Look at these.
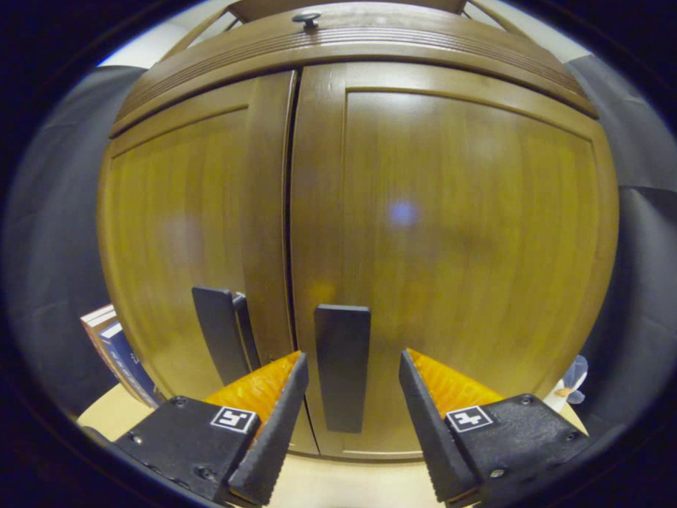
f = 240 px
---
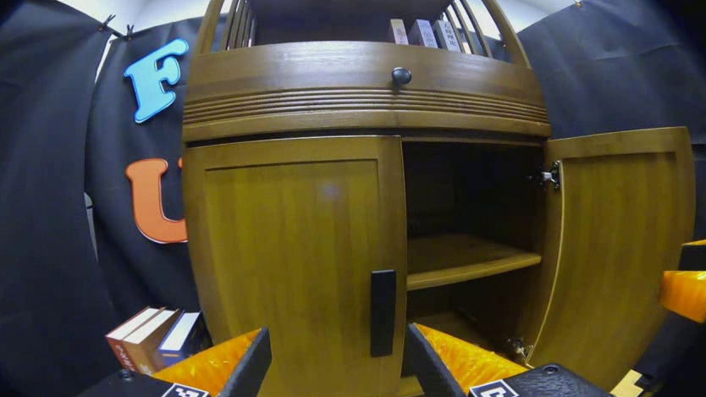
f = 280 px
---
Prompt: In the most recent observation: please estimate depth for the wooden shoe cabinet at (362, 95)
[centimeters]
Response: 32.2cm or so.

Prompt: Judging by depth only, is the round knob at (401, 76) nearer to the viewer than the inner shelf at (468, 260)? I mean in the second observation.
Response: yes

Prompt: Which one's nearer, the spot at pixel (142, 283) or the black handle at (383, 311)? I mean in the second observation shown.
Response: Going with the black handle at (383, 311).

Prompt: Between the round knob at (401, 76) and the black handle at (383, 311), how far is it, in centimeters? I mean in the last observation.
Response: Straight line: 34.5cm.

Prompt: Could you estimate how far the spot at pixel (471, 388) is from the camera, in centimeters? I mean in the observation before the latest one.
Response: Its depth is about 8.4cm.

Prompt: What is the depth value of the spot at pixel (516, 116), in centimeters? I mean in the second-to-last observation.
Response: The depth is 10.2cm.

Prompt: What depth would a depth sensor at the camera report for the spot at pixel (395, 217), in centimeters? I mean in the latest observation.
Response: The camera is 33.2cm from the spot at pixel (395, 217).

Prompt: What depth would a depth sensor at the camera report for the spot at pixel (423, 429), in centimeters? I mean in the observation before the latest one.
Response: That's 7.0cm.

